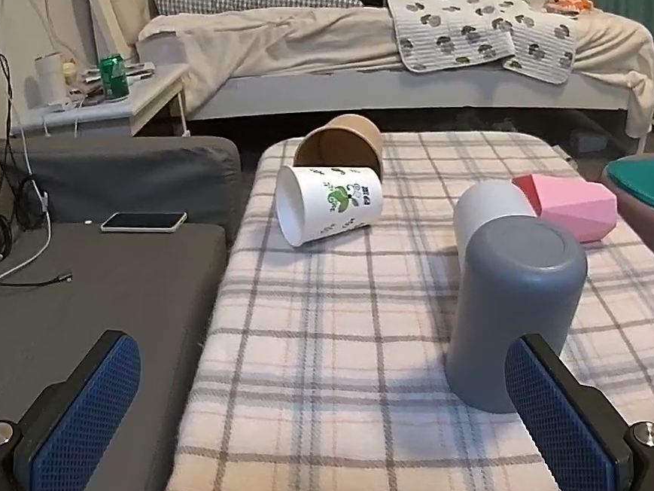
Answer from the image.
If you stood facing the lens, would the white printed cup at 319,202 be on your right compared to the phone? no
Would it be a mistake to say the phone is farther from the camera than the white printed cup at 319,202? no
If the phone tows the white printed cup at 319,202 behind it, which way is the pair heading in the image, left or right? left
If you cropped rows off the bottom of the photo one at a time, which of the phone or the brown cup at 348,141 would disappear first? the phone
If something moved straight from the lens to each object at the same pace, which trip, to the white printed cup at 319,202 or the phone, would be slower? the phone
